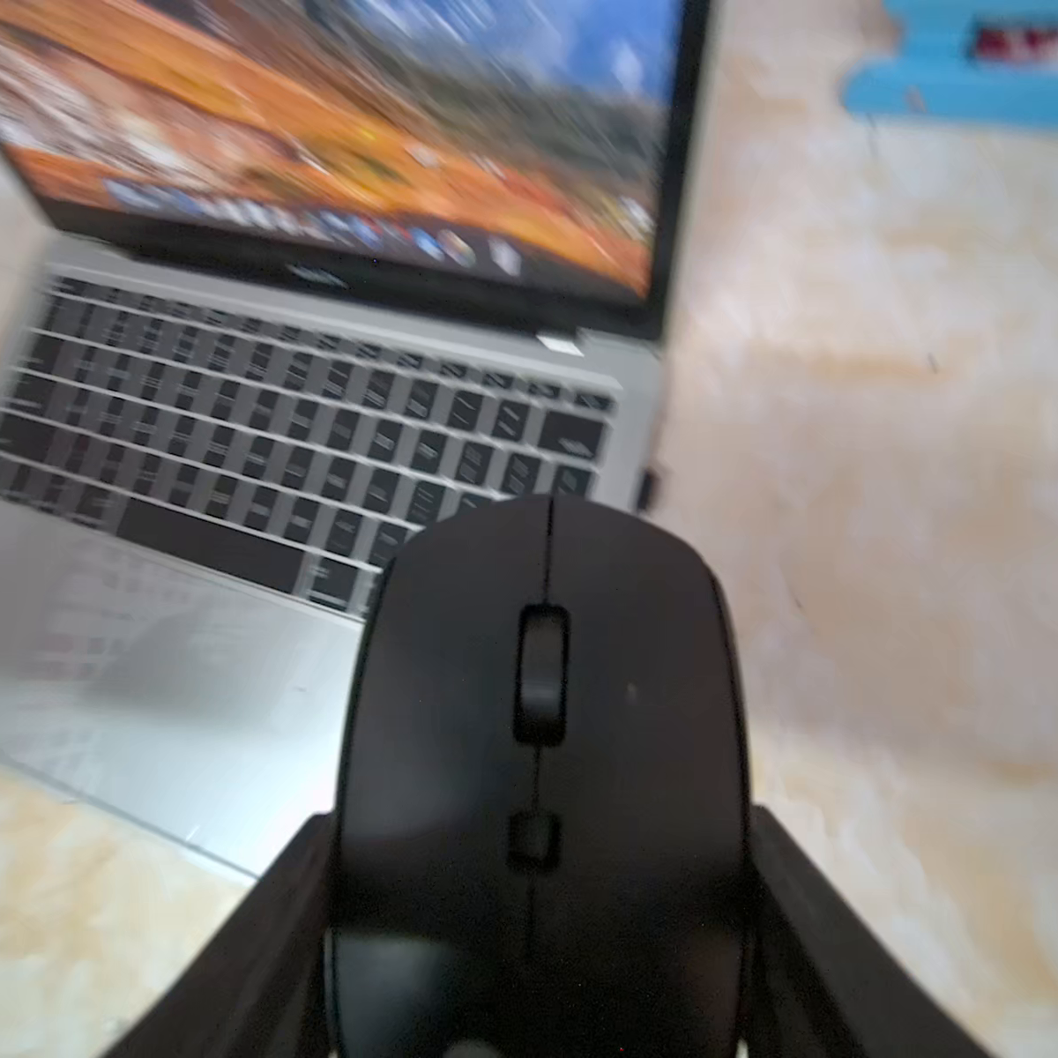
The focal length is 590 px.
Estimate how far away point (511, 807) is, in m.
0.081
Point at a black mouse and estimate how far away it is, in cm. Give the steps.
Pixel: (539, 872)
Opposite edges: (339, 777), (747, 777)
Size in pixels = 747 - 339 = 408 px
Physical size: about 5.7 cm
Distance from the camera = focal length * physical size / size in pixels = 590 * 5.7 / 408 = 8.2 cm
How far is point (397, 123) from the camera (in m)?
0.198
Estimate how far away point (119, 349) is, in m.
0.275
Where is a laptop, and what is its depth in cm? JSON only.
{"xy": [339, 314], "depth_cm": 25.7}
